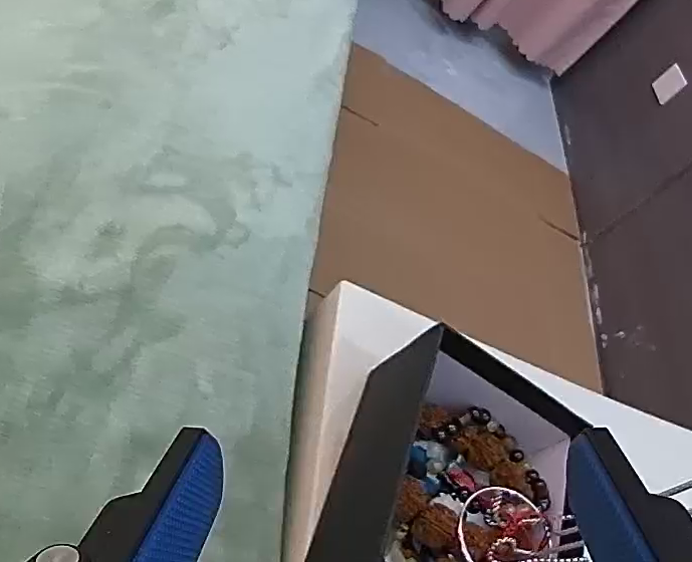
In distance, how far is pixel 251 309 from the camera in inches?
11.65

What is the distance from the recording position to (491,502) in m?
0.264

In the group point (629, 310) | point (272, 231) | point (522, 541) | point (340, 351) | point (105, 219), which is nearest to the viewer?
point (522, 541)

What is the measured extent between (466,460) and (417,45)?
4.383 feet

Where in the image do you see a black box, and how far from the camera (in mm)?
(350,461), 259 mm

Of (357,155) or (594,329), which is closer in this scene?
(357,155)

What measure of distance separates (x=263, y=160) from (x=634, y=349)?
38.27 inches

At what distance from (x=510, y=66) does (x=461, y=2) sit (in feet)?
0.851

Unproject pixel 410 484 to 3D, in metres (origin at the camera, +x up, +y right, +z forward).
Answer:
(-0.084, 0.026, 0.244)

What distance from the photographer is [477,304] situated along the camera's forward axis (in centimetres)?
106.7

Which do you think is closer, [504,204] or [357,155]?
[357,155]

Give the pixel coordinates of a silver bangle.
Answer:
(472, 526)

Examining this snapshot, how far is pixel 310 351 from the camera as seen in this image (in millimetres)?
320

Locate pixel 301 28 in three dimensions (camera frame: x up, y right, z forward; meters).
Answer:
(0.193, -0.036, 0.446)

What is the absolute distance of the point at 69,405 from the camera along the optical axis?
0.731ft

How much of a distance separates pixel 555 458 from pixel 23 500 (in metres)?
0.245

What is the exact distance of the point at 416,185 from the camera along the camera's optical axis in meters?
1.151

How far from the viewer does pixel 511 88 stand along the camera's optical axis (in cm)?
158.4

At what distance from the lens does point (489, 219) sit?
1.215 meters
